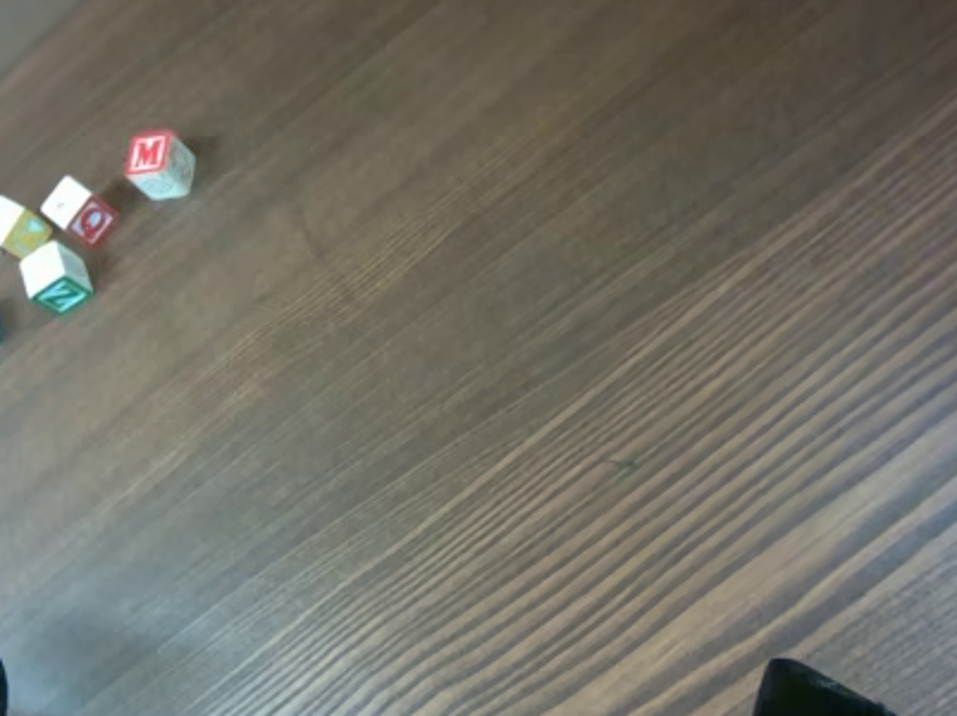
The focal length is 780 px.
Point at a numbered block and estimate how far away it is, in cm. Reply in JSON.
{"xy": [161, 161], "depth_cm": 48.3}
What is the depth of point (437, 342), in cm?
41.9
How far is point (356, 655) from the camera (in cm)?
38.5
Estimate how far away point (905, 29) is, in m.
0.385
